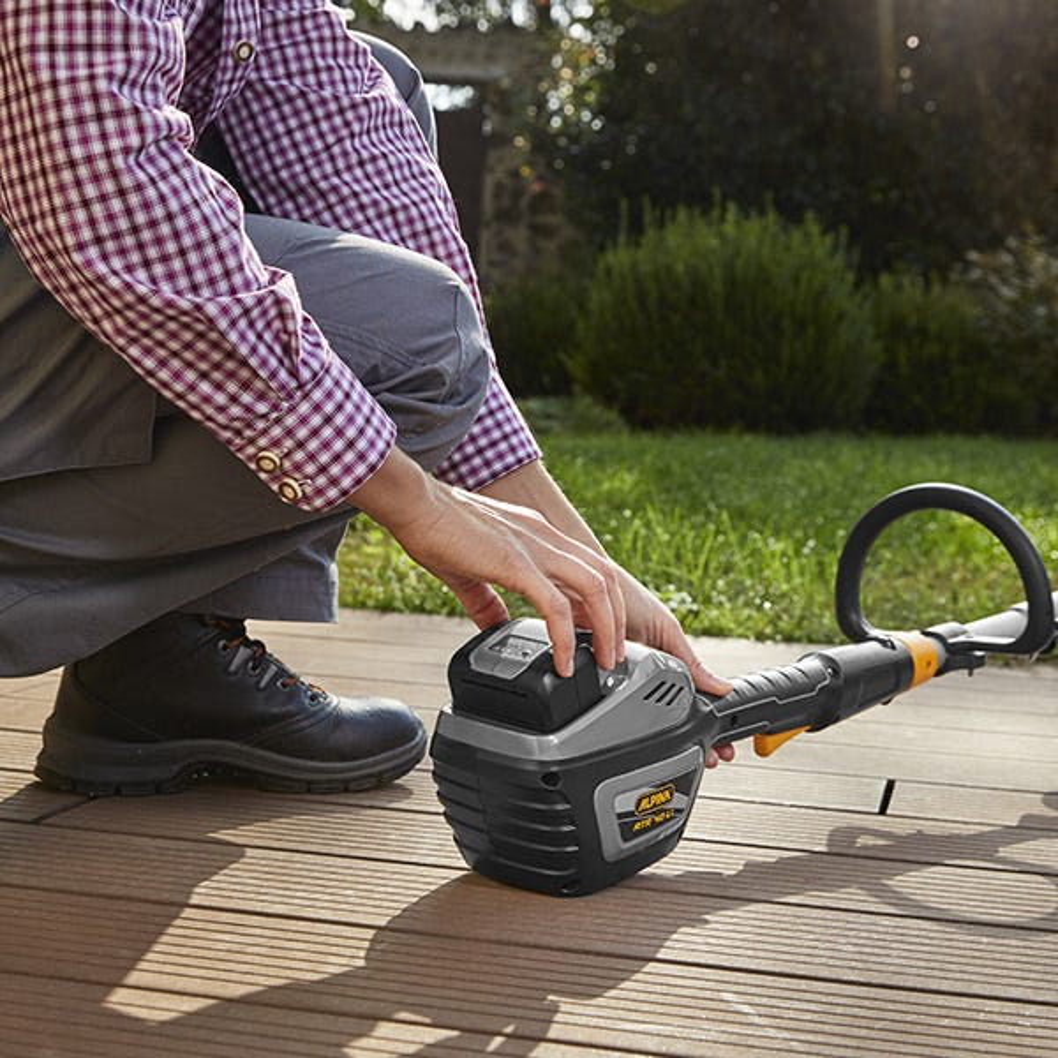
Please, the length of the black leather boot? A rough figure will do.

~1 ft.

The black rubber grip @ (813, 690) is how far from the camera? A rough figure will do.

~6 ft.

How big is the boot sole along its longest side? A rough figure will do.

~1 ft.

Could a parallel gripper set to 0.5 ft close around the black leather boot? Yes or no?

Yes.

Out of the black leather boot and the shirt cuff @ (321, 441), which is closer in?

The shirt cuff.

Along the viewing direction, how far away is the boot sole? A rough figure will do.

~6 ft.

